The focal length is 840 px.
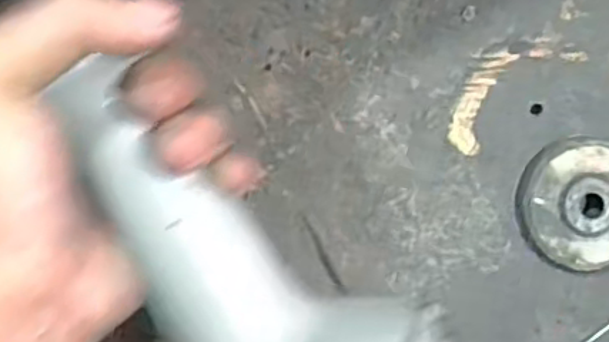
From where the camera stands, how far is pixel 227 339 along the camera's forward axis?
28.8 cm

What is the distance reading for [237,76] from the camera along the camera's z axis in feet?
1.708

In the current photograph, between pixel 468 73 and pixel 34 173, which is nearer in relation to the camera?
pixel 34 173

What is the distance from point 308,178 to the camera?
0.518 m

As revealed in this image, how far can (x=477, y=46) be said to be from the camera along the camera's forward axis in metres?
0.512

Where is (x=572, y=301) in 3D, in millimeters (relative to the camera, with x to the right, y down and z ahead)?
(168, 82, 508)

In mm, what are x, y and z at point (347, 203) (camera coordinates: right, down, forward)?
(26, 20, 516)

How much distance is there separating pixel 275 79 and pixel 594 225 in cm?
21.3

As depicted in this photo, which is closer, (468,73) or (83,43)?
(83,43)

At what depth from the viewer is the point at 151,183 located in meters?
0.289

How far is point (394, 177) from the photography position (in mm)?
514

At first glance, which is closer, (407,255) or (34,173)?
(34,173)

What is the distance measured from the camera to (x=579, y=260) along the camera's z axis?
499 millimetres

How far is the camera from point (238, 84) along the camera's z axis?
0.520m

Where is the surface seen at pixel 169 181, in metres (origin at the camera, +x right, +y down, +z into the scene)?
(-0.044, 0.004, 0.291)

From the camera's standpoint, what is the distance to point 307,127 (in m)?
0.518

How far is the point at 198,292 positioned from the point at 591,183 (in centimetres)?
29.7

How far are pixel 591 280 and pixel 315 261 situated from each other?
0.567 feet

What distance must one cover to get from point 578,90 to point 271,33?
191 millimetres

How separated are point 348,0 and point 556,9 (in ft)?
0.418

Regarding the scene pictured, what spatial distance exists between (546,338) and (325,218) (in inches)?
6.26
